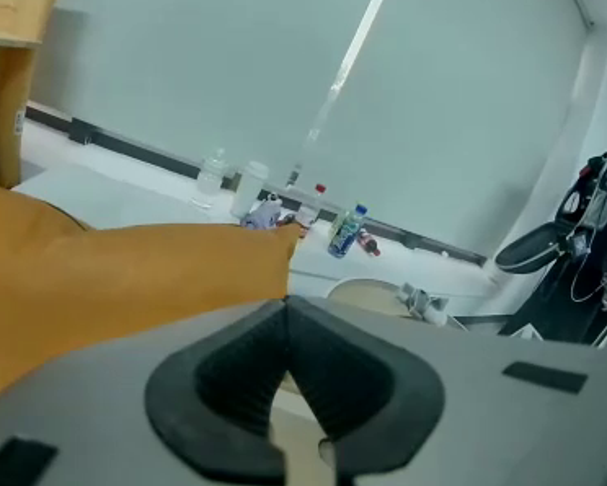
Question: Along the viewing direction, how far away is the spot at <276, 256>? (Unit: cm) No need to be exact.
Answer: I'd estimate 35 cm.

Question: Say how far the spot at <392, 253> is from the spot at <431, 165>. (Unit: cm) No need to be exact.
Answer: It comes to 48 cm.

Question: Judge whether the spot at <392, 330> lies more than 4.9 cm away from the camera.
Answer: Yes

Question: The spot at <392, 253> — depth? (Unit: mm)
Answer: It's 1265 mm away.

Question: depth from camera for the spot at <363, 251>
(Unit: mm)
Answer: Its depth is about 1128 mm.

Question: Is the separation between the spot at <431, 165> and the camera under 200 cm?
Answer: Yes

